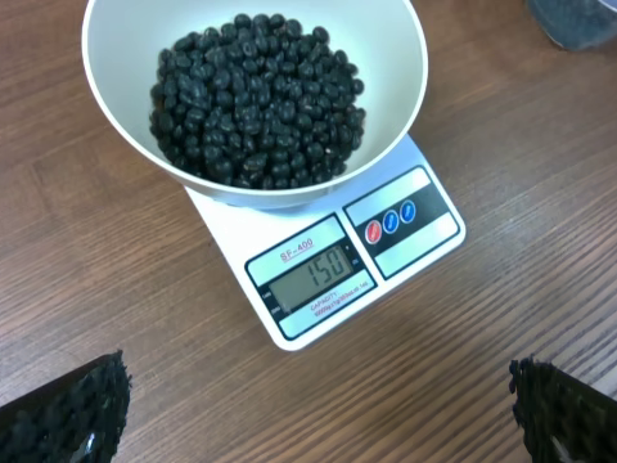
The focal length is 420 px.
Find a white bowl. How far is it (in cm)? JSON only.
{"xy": [131, 27], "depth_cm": 22.2}
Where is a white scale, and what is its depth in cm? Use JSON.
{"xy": [320, 256], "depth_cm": 26.5}
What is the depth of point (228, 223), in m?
0.258
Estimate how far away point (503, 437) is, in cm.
27.2
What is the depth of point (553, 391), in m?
0.085
